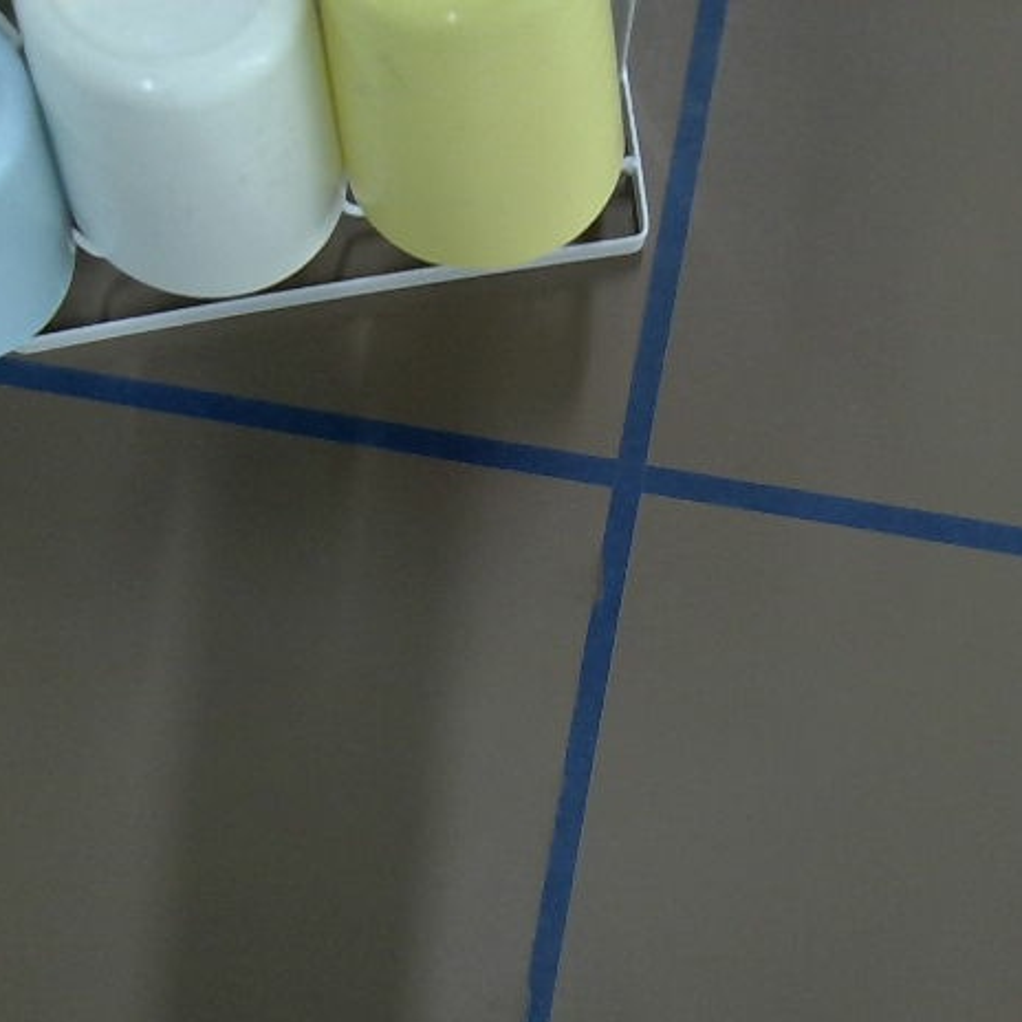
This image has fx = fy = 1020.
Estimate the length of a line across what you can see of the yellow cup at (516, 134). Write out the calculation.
True span ≈ 7.0 cm
Opposite edges: (338, 134), (622, 134)
Apparent span = 622 − 338 = 284 px
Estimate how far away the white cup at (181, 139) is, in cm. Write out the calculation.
True span ≈ 6.3 cm
Opposite edges: (55, 160), (333, 114)
Apparent span = √((333 − 55)² + (160 − 114)²) = 282 px
Depth = focal length × true span ÷ apparent span = 1020 × 6.3 ÷ 282 = 22.8 cm
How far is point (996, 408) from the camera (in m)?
0.35
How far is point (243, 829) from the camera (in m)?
0.36
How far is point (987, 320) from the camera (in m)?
0.35
